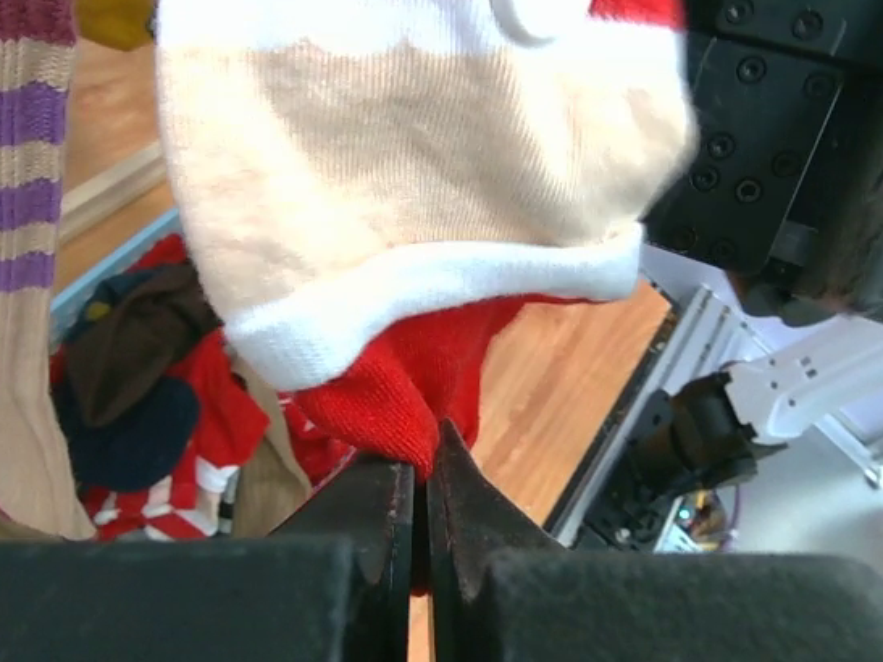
Depth estimate for the red sock located at (422,155), please. Give it in metres. Answer in a sentence.
The camera is 0.100 metres from the red sock located at (422,155).
